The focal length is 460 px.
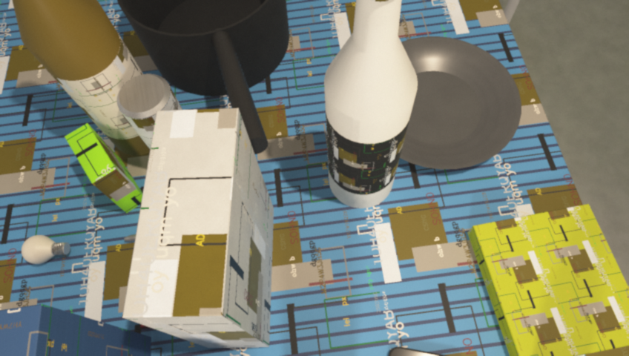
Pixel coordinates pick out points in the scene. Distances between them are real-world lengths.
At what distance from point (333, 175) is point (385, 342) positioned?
178mm

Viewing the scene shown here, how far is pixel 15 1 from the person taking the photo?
0.374 meters

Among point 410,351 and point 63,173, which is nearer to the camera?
point 410,351

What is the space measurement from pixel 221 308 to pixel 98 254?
0.303 meters

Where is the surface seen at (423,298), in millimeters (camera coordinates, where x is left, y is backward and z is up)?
(-114, -477, -126)

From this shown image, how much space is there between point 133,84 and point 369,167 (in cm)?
24.5

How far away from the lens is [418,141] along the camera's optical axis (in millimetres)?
553

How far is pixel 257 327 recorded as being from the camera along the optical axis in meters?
0.396

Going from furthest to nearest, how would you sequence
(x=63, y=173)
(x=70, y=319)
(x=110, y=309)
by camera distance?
(x=63, y=173) → (x=110, y=309) → (x=70, y=319)

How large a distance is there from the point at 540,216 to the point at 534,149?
100mm

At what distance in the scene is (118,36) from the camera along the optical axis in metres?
0.449

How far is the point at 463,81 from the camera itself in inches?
23.11

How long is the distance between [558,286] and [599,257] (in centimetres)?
5.6

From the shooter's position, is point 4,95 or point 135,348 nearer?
point 135,348

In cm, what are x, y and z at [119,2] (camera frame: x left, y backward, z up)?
(22.4, -52.4, 20.2)

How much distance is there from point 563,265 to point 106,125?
50.7 cm

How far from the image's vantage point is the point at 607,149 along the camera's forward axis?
1.215 metres

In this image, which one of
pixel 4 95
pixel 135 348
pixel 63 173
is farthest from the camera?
pixel 4 95

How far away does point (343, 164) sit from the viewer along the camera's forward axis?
1.437 feet

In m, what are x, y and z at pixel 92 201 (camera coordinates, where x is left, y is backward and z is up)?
(0.266, -0.544, -0.028)

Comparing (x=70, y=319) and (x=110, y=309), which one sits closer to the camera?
(x=70, y=319)

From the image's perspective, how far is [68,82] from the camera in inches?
17.18

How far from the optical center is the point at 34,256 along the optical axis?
0.490m
